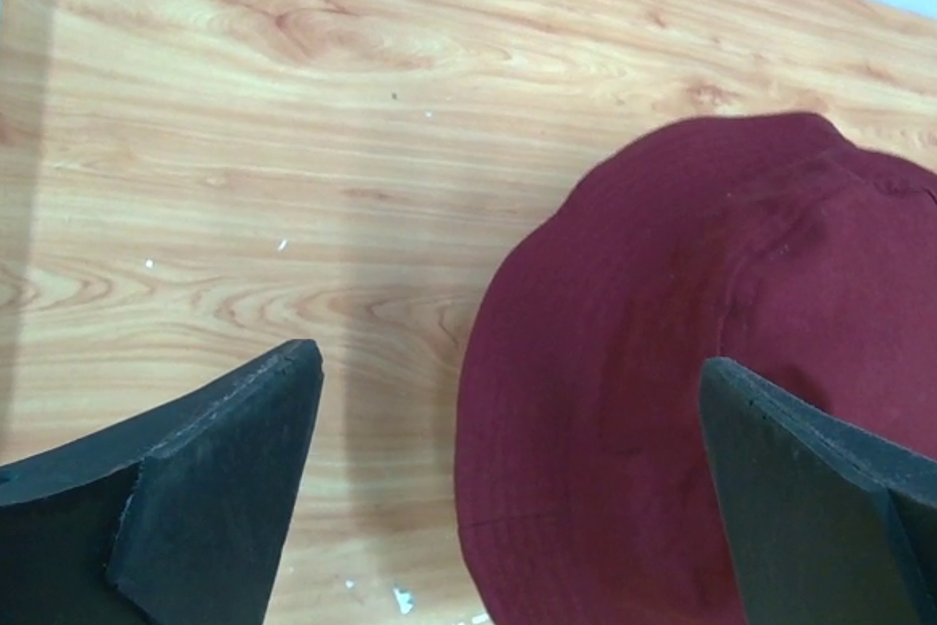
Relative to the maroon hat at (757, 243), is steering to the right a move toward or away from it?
Toward.
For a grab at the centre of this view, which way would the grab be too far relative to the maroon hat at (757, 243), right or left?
Left.
